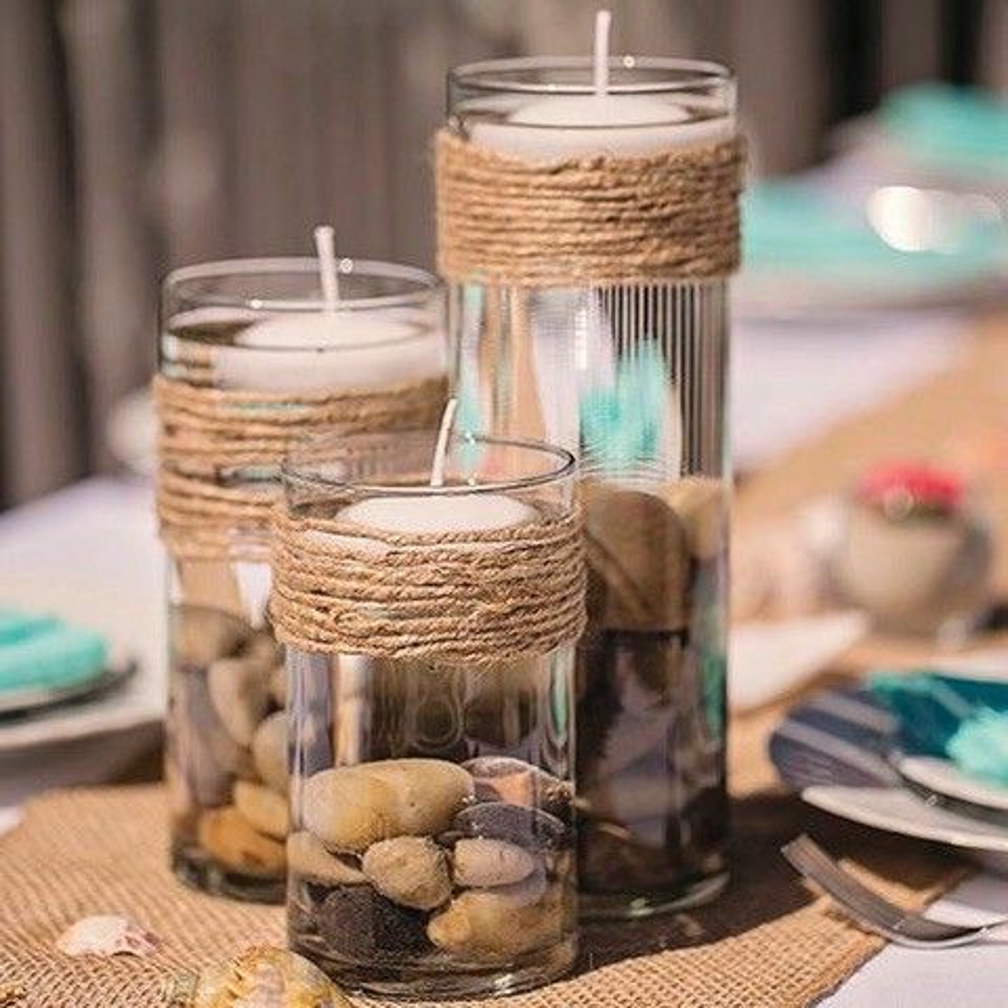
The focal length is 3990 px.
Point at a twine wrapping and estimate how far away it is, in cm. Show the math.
Pixel: (427, 589)
Edge pixels: (274, 586), (582, 593)
Size in the image = √((582 - 274)² + (593 - 586)²) = 308 px
Real size ≈ 8.8 cm
Depth = focal length · real size / size in the image = 3990 · 8.8 / 308 = 114.0 cm
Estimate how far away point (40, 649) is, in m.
1.407
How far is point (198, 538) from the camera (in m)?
1.254
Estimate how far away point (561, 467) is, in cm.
116.0
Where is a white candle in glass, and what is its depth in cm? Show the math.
Pixel: (599, 120)
Edge pixels: (471, 127), (727, 116)
Size in the image = √((727 - 471)² + (127 - 116)²) = 256 px
Real size ≈ 7.9 cm
Depth = focal length · real size / size in the image = 3990 · 7.9 / 256 = 123.1 cm
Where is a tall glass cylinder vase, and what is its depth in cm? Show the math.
Pixel: (628, 410)
Edge pixels: (572, 64), (673, 901)
Size in the image = √((673 - 572)² + (901 - 64)²) = 843 px
Real size ≈ 26.0 cm
Depth = focal length · real size / size in the image = 3990 · 26.0 / 843 = 123.1 cm
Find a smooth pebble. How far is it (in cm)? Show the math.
Pixel: (383, 801)
Edge pixels: (305, 813), (471, 786)
Size in the image = √((471 - 305)² + (813 - 786)²) = 168 px
Real size ≈ 4.8 cm
Depth = focal length · real size / size in the image = 3990 · 4.8 / 168 = 114.0 cm
